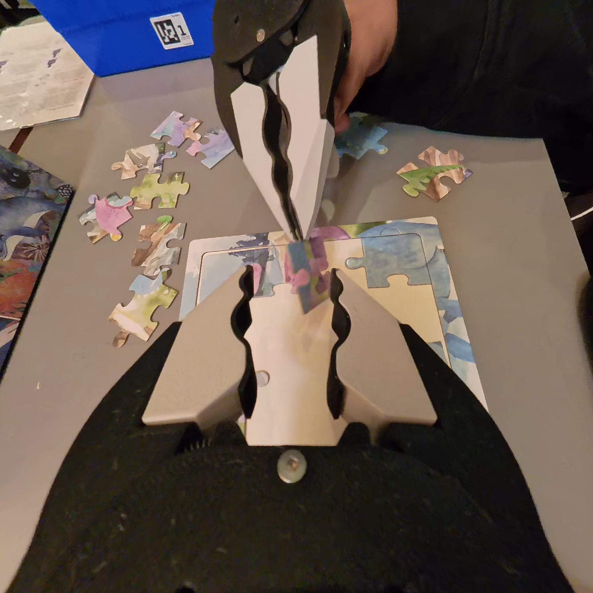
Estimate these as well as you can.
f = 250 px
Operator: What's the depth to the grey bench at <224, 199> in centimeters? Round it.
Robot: 25 centimetres.
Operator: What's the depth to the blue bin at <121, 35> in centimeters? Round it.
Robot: 31 centimetres.
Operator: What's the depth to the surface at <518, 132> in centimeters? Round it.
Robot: 22 centimetres.
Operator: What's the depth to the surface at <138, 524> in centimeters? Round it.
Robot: 4 centimetres.
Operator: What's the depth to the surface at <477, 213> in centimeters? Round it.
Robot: 20 centimetres.
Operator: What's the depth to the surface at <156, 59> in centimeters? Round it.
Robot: 33 centimetres.
